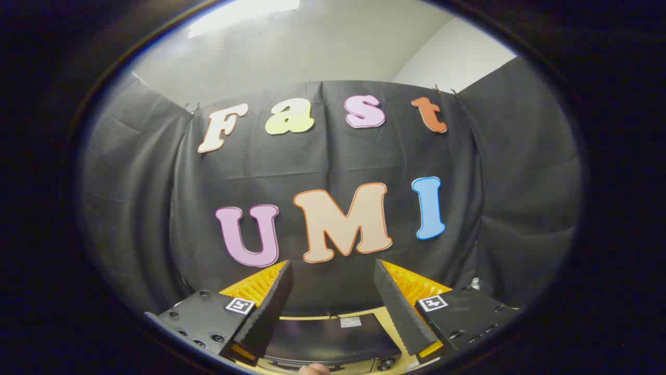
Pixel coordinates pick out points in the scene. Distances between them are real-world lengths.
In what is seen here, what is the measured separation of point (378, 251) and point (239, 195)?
60.9cm

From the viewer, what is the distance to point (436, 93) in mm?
850

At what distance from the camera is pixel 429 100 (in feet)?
2.679

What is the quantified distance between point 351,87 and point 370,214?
797mm

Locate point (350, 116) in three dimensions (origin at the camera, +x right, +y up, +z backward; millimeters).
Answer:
(67, 421, -733)

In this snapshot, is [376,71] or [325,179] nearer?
[325,179]

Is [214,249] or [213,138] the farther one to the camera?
[213,138]

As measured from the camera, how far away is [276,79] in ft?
5.845

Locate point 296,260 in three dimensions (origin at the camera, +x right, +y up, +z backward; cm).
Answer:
(-15.0, -28.4, -58.1)

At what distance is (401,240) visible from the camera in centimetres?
62.8

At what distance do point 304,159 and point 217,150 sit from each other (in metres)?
0.460

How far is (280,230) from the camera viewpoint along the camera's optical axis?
23.45 inches

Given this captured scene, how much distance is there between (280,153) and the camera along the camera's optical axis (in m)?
0.664

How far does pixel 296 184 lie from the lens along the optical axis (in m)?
0.633

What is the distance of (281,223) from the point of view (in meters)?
0.600

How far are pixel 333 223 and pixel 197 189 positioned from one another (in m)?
0.662

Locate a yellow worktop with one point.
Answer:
(386, 321)
